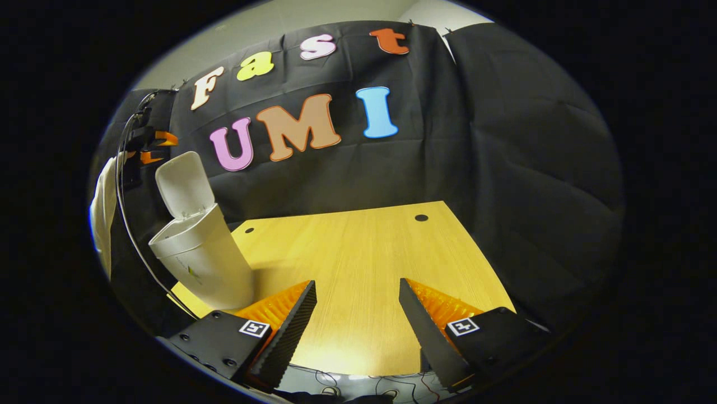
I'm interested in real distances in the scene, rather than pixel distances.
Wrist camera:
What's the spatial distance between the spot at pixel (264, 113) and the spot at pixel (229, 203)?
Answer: 63.2 cm
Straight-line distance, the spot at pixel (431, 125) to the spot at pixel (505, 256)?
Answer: 86.0 cm
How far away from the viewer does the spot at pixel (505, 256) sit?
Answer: 71.3 cm
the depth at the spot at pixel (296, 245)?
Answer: 69.2 cm
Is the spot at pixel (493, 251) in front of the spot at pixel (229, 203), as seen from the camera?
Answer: yes
